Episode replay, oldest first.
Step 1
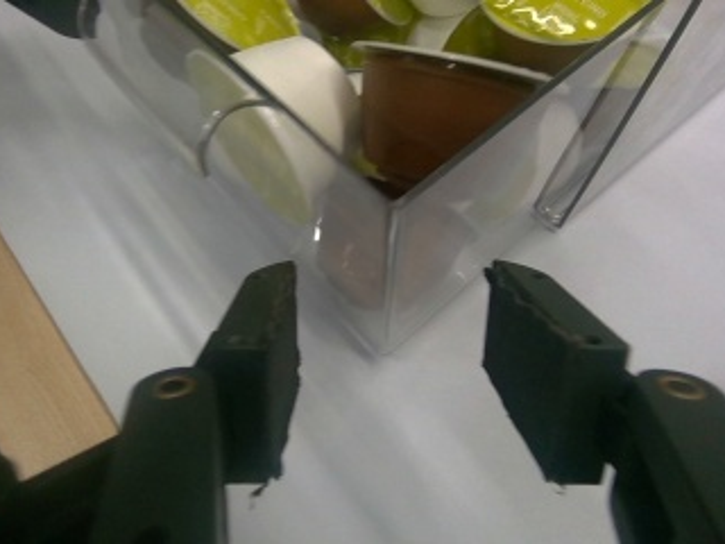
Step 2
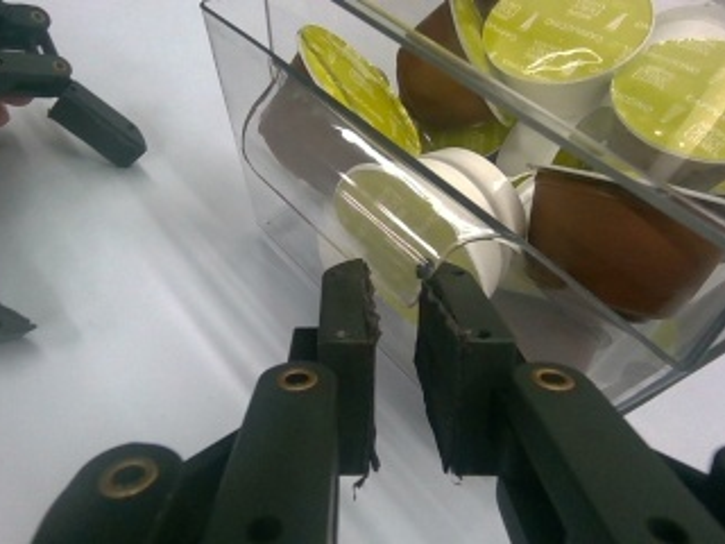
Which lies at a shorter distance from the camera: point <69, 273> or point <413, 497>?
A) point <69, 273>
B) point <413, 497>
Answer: B
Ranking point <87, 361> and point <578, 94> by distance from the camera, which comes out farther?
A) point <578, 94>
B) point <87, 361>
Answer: B
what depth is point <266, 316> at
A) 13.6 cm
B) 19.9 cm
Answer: B
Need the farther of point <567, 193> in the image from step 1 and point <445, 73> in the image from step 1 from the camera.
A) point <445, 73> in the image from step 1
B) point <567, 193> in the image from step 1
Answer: B
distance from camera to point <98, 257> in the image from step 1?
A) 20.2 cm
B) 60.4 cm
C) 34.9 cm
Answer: A
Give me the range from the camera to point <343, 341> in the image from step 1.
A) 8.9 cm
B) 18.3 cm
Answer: B
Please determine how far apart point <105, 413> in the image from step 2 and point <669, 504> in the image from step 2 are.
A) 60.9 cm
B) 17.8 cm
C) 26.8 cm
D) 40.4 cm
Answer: B
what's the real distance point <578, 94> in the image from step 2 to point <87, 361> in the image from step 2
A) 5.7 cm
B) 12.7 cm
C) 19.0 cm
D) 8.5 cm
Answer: C
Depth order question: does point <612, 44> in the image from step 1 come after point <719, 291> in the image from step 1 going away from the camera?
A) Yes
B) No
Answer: B
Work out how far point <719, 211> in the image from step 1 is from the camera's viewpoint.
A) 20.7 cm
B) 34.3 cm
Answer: A
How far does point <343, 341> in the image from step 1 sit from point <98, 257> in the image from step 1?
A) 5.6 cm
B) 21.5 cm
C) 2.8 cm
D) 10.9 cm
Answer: D
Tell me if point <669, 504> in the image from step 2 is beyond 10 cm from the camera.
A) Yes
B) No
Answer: B
